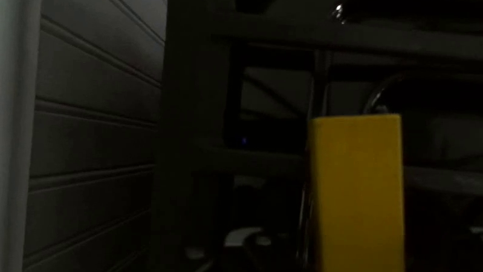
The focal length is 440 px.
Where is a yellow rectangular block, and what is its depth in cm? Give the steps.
Position in the image: (356, 163)
Edges: (315, 217), (403, 214)
Apparent size = √((403 - 315)² + (217 - 214)²) = 88 px
Physical size ≈ 2.8 cm
Depth = focal length × physical size / apparent size = 440 × 2.8 / 88 = 14.0 cm
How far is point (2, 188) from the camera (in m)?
0.210
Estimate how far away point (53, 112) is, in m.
0.263
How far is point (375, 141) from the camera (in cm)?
13.9
